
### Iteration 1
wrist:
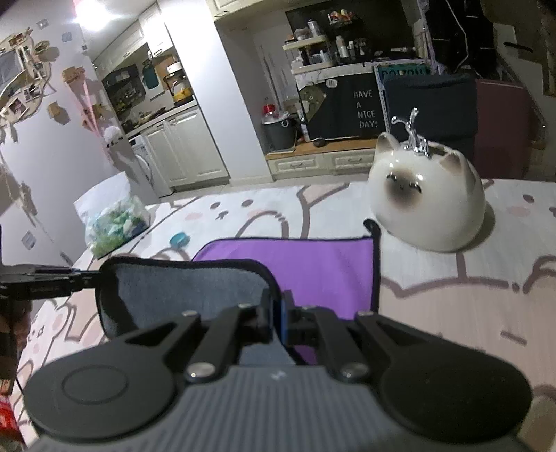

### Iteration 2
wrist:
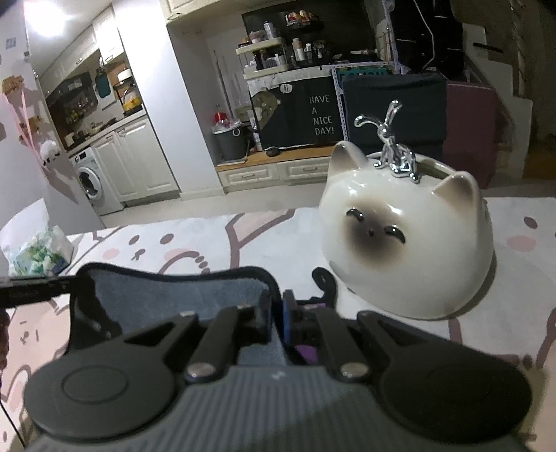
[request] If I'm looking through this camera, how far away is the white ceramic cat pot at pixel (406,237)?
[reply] 6.2 in
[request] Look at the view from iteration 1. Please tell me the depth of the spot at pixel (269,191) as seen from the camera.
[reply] 20.5 in
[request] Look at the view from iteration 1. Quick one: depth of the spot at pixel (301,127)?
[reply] 81.1 in
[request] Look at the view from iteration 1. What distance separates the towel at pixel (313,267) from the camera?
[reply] 12.7 in
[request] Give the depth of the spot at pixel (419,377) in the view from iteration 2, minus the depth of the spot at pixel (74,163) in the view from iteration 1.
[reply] -29.8 in
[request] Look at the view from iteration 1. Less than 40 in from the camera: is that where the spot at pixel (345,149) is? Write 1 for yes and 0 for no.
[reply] 0
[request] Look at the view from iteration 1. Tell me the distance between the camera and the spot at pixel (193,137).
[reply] 89.0 in
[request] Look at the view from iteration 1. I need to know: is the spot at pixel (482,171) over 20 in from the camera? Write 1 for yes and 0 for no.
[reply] 1
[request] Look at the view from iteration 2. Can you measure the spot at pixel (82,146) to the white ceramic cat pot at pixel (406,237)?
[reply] 121.1 in
